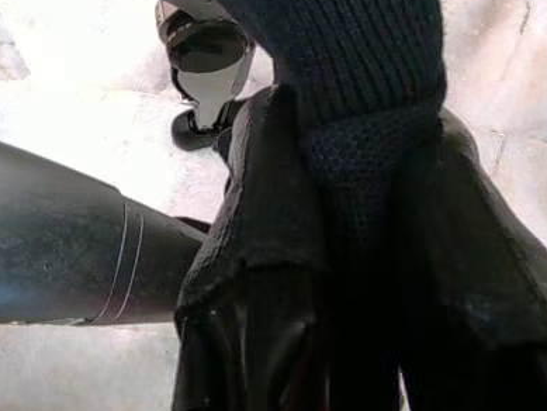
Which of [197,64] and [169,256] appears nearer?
[169,256]

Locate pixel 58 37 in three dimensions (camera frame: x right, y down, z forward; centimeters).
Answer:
(-37.4, -29.3, 98.4)

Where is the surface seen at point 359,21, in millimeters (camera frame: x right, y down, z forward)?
(9, -20, 62)

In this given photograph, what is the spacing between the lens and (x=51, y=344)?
0.871 metres

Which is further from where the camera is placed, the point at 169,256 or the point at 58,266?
the point at 169,256

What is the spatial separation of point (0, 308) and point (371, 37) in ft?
0.932

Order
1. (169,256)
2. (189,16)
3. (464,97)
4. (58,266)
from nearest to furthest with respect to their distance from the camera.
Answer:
(58,266) → (169,256) → (189,16) → (464,97)

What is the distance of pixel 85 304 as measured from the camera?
0.327 meters

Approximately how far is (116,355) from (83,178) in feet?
1.934

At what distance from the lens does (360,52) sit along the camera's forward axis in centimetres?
6.3

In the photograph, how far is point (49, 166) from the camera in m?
0.311

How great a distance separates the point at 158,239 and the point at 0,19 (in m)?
0.842

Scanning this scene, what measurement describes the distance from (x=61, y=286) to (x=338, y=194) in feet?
0.894

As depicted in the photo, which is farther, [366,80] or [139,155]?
[139,155]

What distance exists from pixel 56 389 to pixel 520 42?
88.2 centimetres

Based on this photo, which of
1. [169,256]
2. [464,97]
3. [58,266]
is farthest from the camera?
[464,97]

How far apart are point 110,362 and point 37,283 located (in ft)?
1.969

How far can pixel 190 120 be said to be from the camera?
33.80 inches

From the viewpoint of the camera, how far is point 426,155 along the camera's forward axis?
0.066m

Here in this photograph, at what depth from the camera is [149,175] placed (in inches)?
35.84

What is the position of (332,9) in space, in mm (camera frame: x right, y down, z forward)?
(7, -22, 62)

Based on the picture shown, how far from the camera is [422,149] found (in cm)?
6.7

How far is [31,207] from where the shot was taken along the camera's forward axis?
28.7cm
